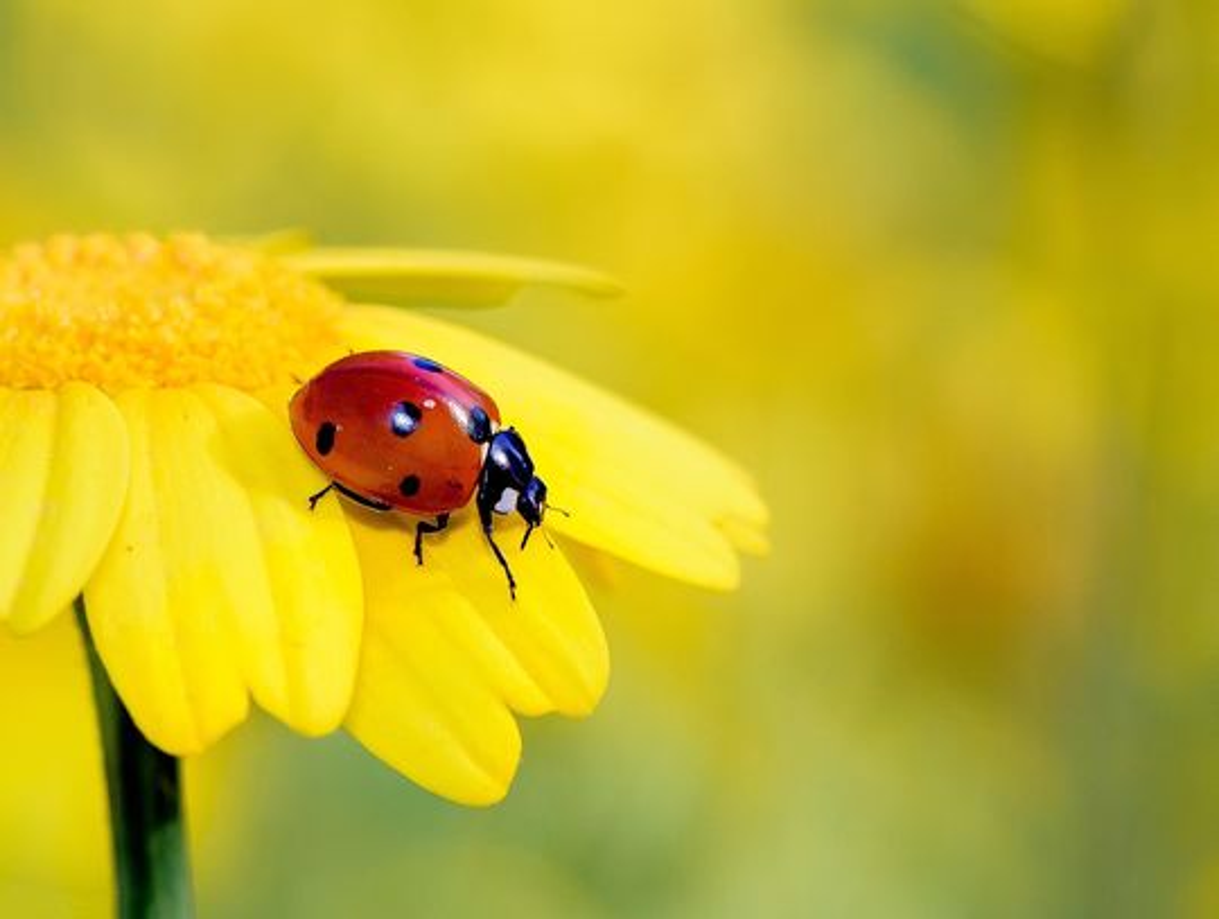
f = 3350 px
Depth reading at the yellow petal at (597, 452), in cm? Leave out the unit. 9.8
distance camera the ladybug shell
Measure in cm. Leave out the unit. 9.2
